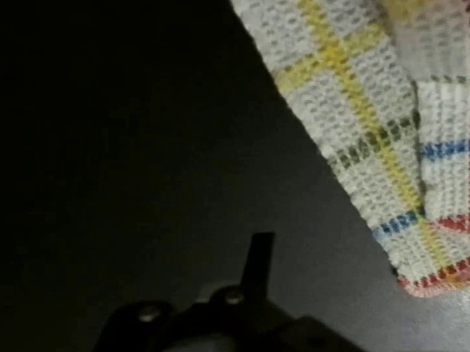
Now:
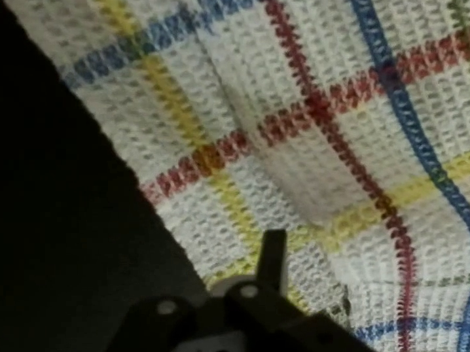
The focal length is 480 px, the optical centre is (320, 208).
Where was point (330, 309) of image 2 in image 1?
[399, 120]
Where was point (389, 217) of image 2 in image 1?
[467, 1]
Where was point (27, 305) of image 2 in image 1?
[111, 81]
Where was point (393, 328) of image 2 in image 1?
[464, 149]
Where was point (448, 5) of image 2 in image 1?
out of view
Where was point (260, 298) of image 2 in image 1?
on the gripper
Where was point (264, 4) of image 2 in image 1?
out of view
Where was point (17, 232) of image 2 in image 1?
[97, 4]
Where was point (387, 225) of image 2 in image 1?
[463, 10]
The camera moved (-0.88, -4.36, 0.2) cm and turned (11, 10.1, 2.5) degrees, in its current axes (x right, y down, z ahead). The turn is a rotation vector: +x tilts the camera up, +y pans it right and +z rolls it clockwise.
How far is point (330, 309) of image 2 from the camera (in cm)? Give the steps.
Same point in image 1: (399, 120)
Lens distortion: small
Corrected for the turn = (399, 120) rotated by (-11, -10.1, -2.5) degrees = (311, 212)
Disparity in y = 212 - 309 = -97 px
Pixels from centre = 212 - 208 = 4 px
Depth = (focal length · move down - pixels from centre · move ahead) / disparity = (480 · (-4.36) - 4 · 0.2) / (-97) = (-2092.8 - 0.8) / (-97) = -2093.6 / (-97) = 21.6 cm
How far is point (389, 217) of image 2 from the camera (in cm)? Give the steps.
Same point in image 1: (467, 1)
Lens distortion: small
Corrected for the turn = (467, 1) rotated by (-11, -10.1, -2.5) degrees = (366, 105)
Disparity in y = 105 - 217 = -112 px
Pixels from centre = 105 - 208 = -103 px
Depth = (focal length · move down - pixels from centre · move ahead) / disparity = (480 · (-4.36) - (-103) · 0.2) / (-112) = (-2092.8 - (-20.6)) / (-112) = -2072.2 / (-112) = 18.5 cm
